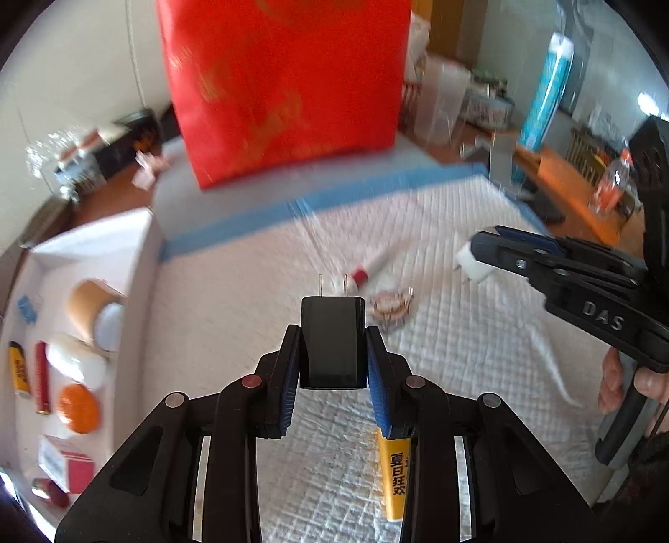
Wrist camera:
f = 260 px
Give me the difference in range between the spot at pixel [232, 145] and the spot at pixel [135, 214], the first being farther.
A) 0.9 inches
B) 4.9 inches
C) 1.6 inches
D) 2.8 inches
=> C
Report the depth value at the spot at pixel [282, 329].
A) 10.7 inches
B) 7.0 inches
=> B
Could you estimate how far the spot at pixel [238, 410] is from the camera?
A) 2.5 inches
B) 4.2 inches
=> A
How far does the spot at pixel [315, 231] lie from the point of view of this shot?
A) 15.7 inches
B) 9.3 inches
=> B
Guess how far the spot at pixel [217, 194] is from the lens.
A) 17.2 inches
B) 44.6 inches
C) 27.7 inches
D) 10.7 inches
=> D
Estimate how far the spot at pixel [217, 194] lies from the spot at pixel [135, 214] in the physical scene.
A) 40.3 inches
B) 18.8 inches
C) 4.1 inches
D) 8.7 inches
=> C
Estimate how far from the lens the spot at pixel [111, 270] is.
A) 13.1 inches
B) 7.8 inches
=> B
